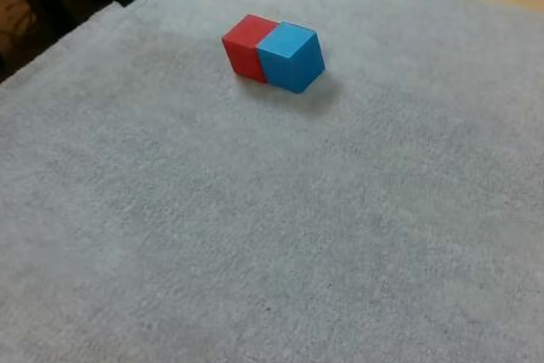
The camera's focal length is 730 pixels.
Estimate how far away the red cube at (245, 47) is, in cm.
64.5
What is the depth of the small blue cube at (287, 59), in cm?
65.5
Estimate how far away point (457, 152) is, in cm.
56.5
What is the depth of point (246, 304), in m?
0.509
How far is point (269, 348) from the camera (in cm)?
48.4
